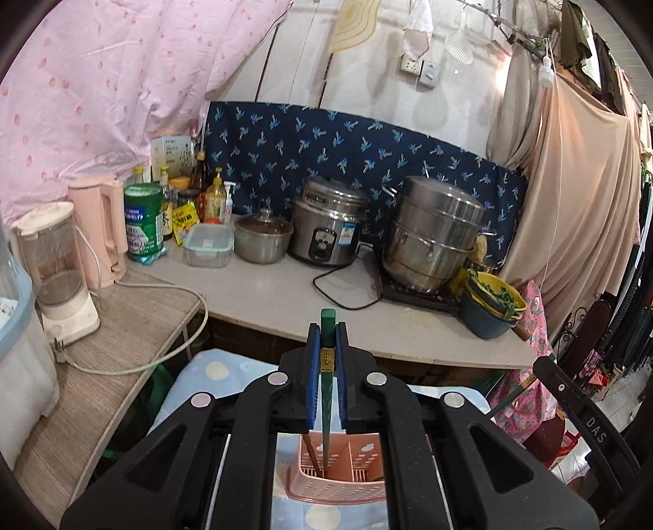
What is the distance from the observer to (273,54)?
80.8 centimetres

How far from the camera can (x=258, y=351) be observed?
2.095 feet

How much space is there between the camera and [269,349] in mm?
621

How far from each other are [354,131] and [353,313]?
0.672m

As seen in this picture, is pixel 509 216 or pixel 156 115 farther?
pixel 509 216

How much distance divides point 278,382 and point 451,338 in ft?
2.278

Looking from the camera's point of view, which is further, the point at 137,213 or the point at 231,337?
the point at 231,337

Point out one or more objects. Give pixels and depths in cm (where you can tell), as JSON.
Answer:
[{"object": "blender", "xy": [61, 269]}, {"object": "grey counter", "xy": [285, 285], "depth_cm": 68.3}, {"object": "green chopstick", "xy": [328, 318]}, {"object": "brown chopstick", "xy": [311, 453], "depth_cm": 24.0}, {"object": "rice cooker", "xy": [326, 228], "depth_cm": 74.4}, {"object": "pink slotted utensil basket", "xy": [338, 485]}]

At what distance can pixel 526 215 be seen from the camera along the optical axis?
808 millimetres

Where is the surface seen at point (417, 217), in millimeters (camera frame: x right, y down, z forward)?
(250, -130, 659)

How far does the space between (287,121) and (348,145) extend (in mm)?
261

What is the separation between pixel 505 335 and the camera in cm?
70.0

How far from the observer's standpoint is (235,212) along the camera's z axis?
1056 mm

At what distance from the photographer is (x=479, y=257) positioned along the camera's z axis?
2.580 ft

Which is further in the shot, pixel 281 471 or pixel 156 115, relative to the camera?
pixel 156 115

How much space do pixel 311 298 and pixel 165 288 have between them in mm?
371

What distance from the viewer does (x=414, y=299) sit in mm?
719

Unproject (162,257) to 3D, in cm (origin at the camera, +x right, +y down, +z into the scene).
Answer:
(-49.7, -2.2, 64.0)
